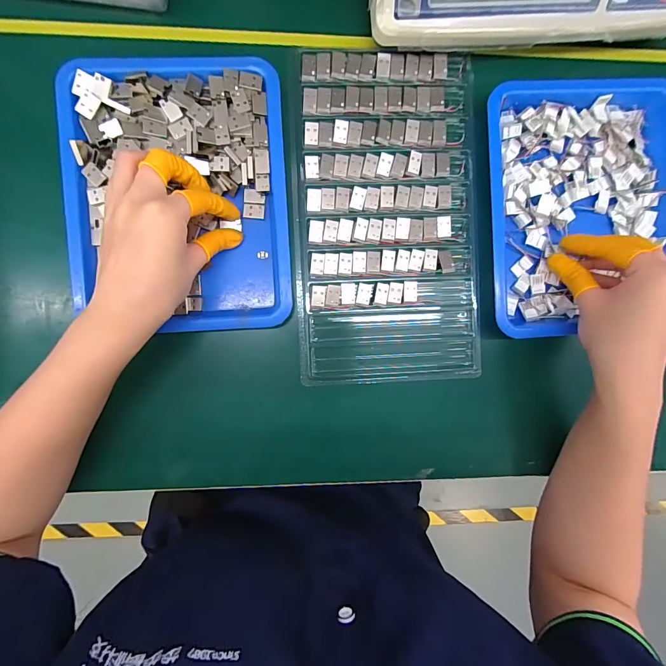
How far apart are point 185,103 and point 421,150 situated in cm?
20.0

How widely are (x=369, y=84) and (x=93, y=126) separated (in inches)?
9.11

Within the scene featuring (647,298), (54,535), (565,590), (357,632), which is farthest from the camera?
(54,535)

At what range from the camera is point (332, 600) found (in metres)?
0.222

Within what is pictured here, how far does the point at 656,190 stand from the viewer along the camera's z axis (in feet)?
1.061

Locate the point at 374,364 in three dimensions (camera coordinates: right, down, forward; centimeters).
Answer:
(3.9, 2.9, 33.2)

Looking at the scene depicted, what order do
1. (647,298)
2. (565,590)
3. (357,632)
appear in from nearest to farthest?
(357,632), (647,298), (565,590)

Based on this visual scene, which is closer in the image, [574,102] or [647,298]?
[647,298]

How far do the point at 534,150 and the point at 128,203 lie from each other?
337 millimetres

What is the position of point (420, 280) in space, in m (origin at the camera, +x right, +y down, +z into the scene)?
(0.079, -0.047, 0.322)

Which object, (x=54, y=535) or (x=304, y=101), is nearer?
(x=304, y=101)

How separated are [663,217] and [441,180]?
0.663 ft

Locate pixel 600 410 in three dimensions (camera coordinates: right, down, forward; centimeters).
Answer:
(20.4, 5.9, 27.3)

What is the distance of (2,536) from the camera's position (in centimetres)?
25.2

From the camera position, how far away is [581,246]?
0.980 feet

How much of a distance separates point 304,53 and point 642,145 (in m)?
0.315

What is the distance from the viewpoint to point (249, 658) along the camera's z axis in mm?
189

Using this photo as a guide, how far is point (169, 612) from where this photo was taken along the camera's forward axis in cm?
21.3

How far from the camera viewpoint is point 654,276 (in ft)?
0.820

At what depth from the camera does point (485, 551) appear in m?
1.095

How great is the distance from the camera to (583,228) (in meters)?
0.328

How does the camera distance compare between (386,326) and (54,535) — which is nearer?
(386,326)

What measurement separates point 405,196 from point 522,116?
12.1cm
